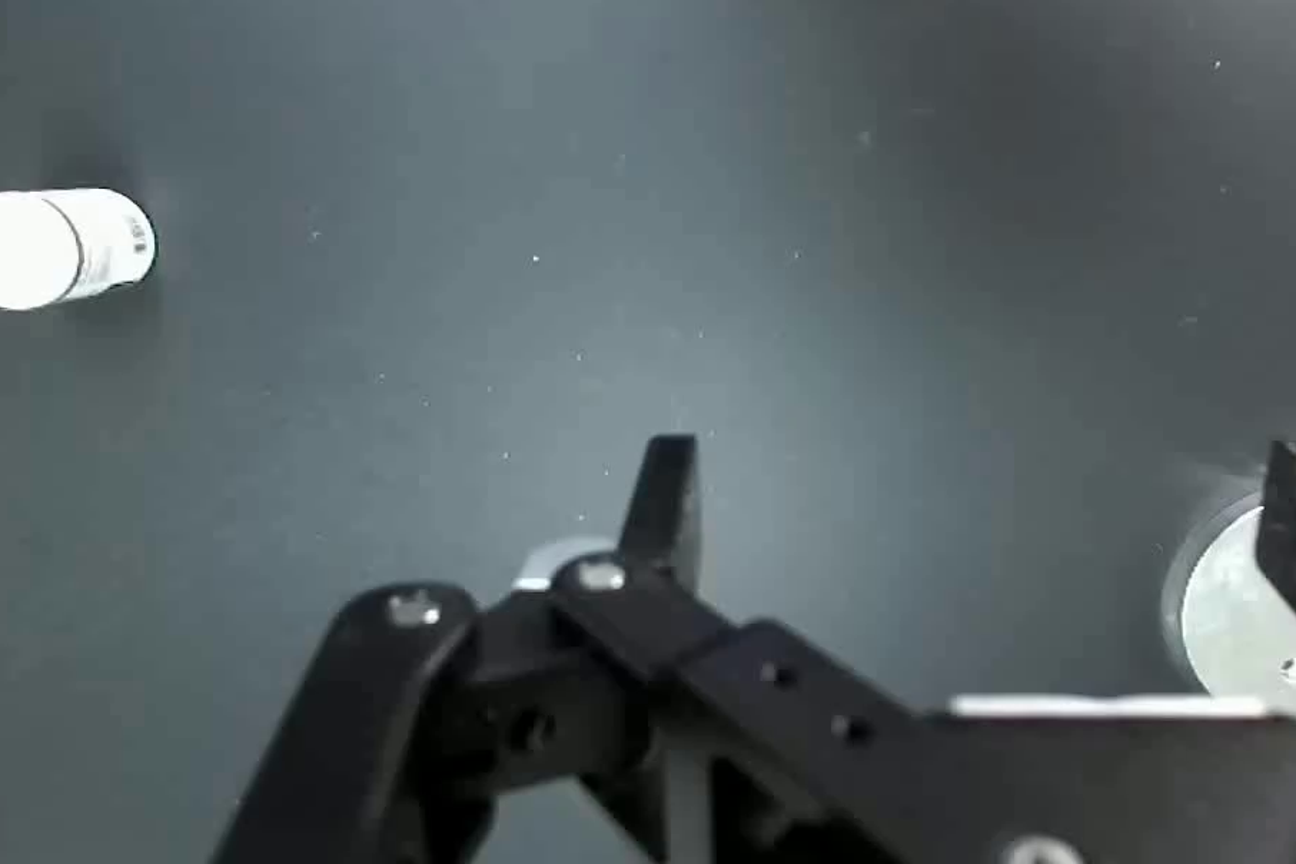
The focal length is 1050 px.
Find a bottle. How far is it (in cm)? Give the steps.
Location: (35, 249)
Opposite edges: (35, 191), (40, 308)
Size in pixels = √((40 - 35)² + (308 - 191)²) = 117 px
True size ≈ 5.7 cm
Distance = focal length · true size / size in pixels = 1050 · 5.7 / 117 = 51.2 cm
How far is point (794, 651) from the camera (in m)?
0.096
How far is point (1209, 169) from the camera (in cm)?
57.9
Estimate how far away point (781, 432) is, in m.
0.603
